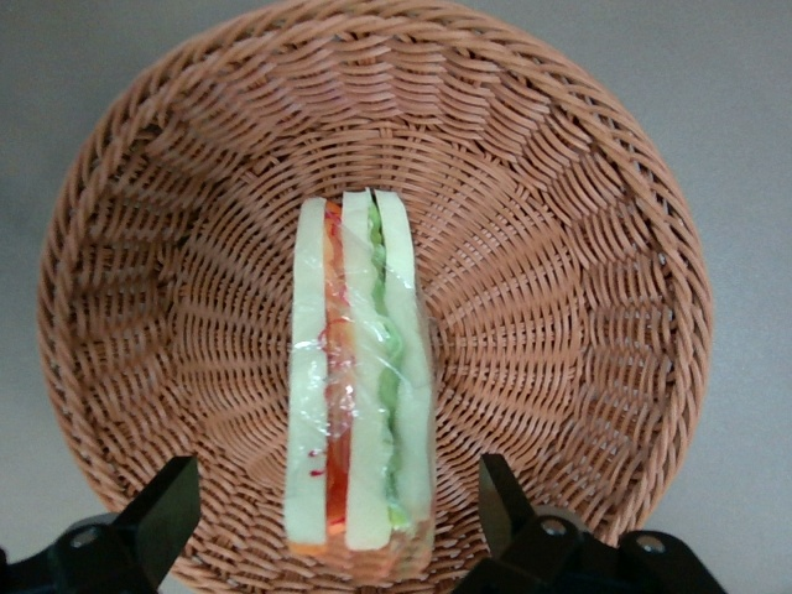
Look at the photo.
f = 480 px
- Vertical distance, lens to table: 0.249 metres
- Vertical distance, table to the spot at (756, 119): 0.000 metres
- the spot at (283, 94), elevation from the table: 0.034 metres
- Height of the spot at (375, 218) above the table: 0.045 metres
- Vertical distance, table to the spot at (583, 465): 0.029 metres
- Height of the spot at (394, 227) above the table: 0.045 metres
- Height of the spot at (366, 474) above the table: 0.111 metres
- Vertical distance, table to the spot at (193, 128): 0.040 metres
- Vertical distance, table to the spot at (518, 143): 0.021 metres
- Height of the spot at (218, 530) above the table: 0.040 metres
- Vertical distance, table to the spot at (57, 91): 0.000 metres
